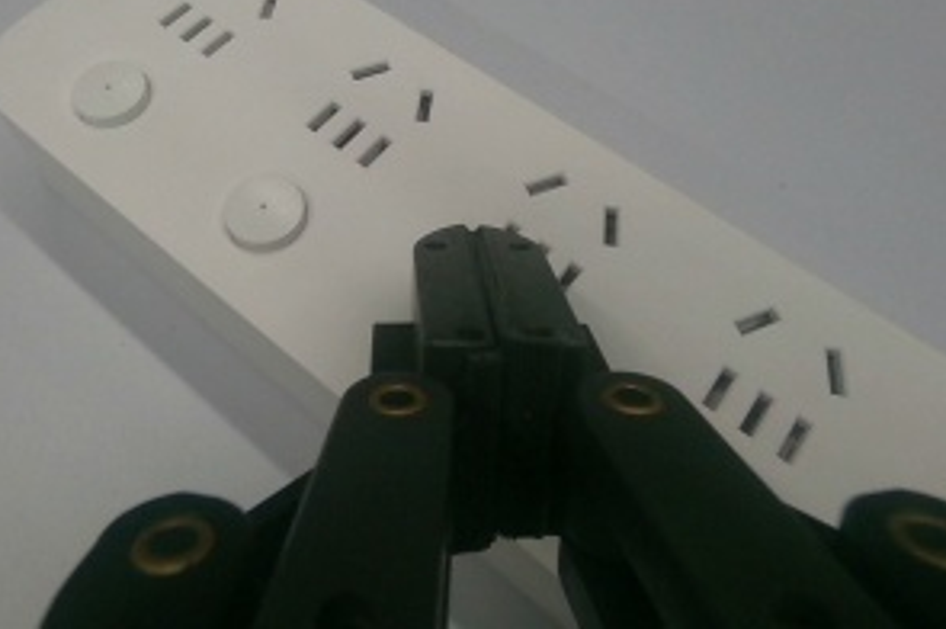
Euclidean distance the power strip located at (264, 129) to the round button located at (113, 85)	3 centimeters.
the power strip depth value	13 centimeters.
